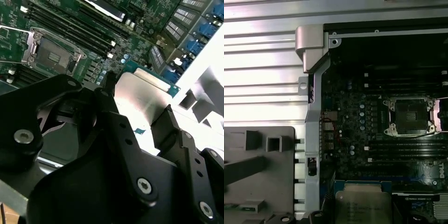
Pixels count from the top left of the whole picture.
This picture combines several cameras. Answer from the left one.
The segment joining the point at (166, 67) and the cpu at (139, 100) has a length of 9.8 centimeters.
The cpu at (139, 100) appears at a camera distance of 15.0 centimeters.
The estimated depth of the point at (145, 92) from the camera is 14.9 centimeters.
